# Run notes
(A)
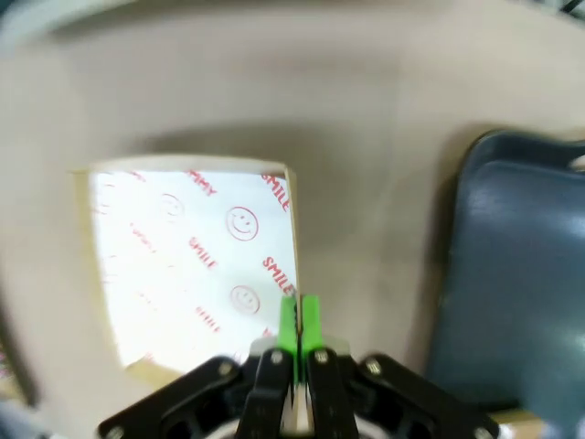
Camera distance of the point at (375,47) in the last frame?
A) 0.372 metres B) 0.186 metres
B
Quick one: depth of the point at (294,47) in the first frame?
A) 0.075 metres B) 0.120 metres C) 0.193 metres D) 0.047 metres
C
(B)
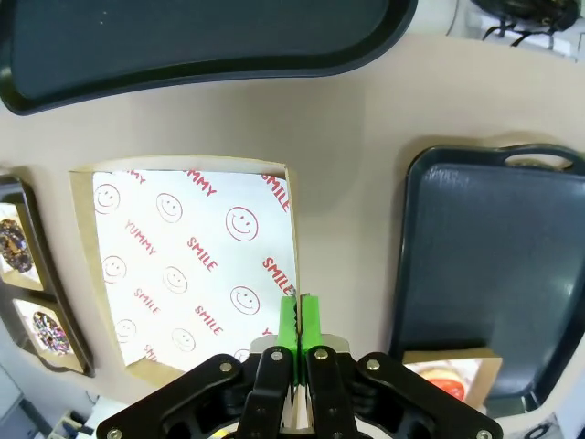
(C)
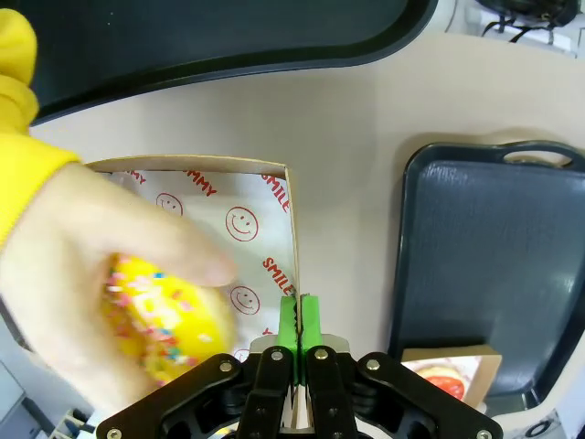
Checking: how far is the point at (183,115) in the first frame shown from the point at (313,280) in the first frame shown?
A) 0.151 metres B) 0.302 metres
A
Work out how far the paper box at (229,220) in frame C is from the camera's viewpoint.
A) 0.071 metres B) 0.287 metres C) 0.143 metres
C
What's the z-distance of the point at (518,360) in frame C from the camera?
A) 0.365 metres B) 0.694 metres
A
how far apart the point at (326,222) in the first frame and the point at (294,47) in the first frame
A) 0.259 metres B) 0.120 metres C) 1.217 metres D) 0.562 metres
B
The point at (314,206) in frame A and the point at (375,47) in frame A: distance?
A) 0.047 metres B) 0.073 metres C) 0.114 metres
C
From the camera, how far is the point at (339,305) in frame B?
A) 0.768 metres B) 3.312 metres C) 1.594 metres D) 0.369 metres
D
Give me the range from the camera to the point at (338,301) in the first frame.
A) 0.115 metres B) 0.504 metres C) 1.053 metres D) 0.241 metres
D
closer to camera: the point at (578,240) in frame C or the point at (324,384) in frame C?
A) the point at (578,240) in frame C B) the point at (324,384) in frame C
B
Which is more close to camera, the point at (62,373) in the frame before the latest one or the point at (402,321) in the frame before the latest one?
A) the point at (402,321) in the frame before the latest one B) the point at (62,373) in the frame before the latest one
A
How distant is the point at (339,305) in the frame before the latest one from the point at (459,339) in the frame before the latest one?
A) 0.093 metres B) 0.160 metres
B
